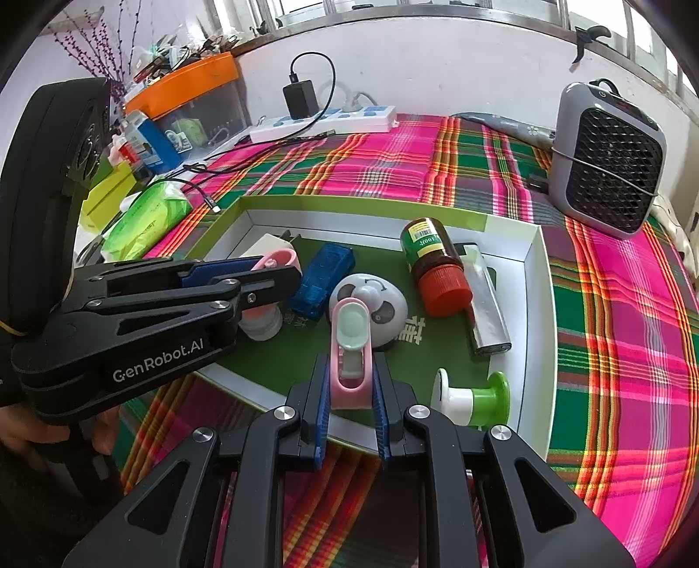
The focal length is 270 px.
Estimate how far from the lens the red cap @ x=445, y=290 is. Measure in centimetres. ~13.0 centimeters
Estimate how far from the lens the point at x=157, y=242 is. Measure in centimetres. ~27.6 centimeters
Estimate how far from the lens the small pale jar @ x=262, y=326 is. Measure in centimetres. ~15.4 centimeters
Estimate how far from the lens the point at x=253, y=301 is. Measure in centimetres. ~12.1 centimeters
